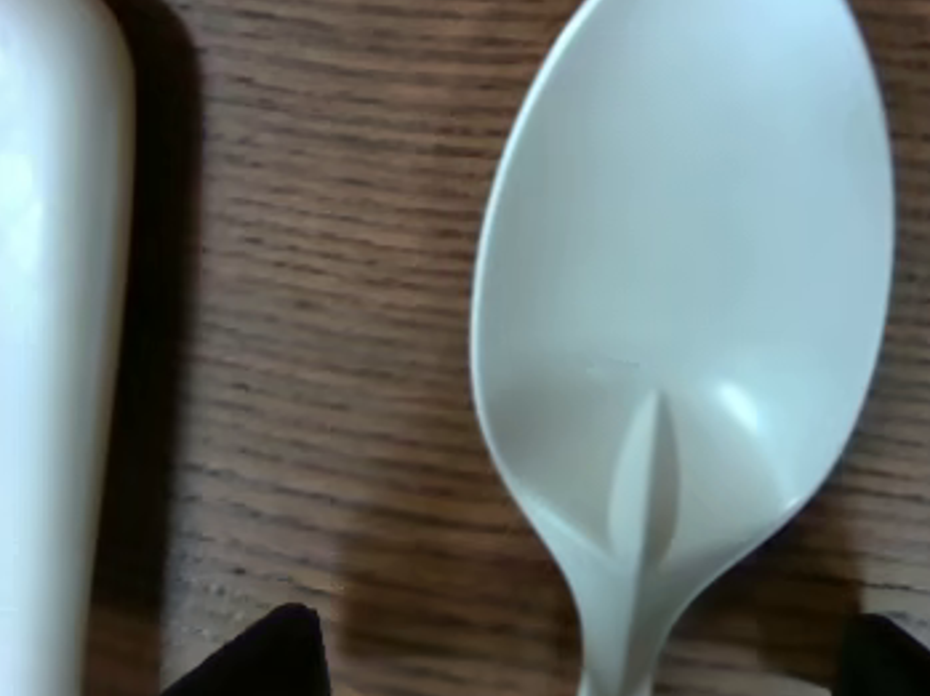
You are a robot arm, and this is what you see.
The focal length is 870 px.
Q: If I push the rounded white handle from its right side, will it move toward the centre or away from the centre of the photo?
A. away from the centre
B. toward the centre
A: A. away from the centre
Q: On a round trip from its current spot to the rounded white handle and back, does the gripper's outbound leg head left in the camera view?
A. no
B. yes
A: B. yes
